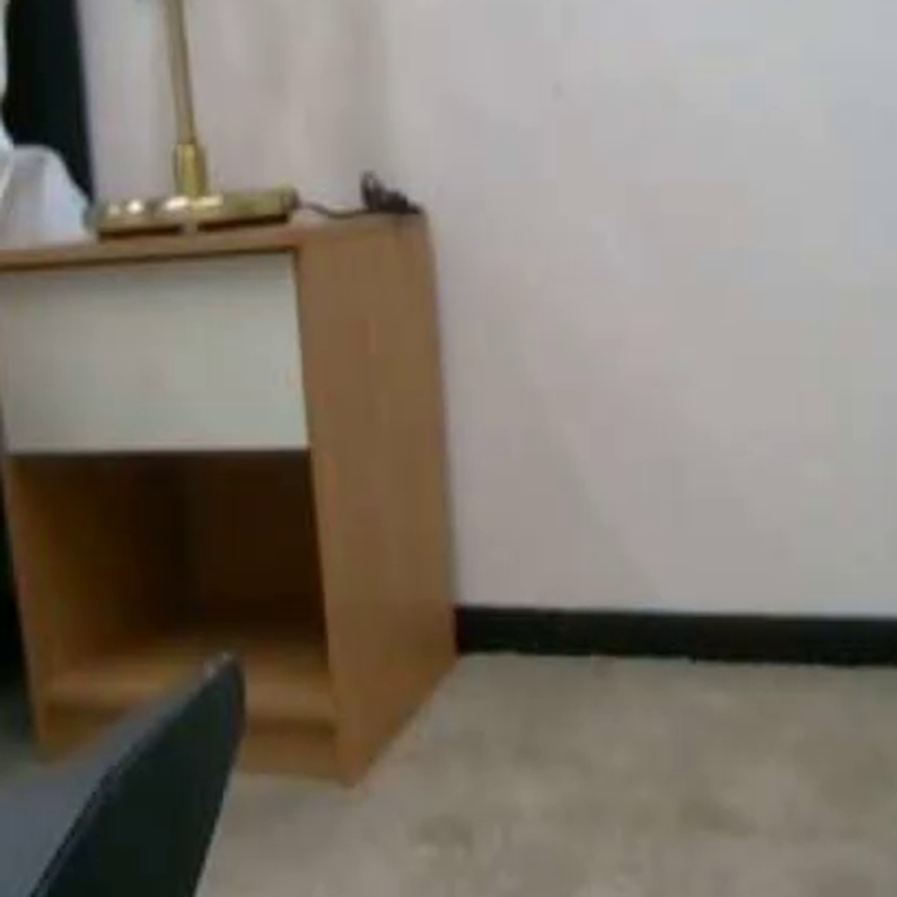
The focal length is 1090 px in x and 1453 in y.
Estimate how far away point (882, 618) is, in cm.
129.1
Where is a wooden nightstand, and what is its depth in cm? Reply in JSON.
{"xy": [215, 401], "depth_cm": 107.7}
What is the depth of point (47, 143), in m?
1.38
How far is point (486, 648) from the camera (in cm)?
142.2
